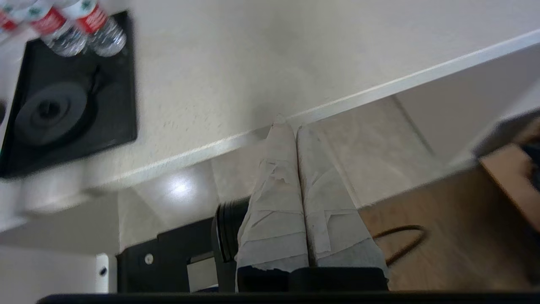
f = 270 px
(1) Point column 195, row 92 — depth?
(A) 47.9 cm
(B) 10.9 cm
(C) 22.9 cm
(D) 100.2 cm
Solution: A
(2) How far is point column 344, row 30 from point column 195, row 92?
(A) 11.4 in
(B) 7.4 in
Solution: A
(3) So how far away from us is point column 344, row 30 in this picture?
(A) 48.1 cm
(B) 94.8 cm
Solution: A
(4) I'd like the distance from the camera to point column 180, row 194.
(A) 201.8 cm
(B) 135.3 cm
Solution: B
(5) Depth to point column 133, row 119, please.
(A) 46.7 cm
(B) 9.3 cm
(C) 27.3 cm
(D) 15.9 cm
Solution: A
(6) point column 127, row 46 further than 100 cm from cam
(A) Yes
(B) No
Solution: B
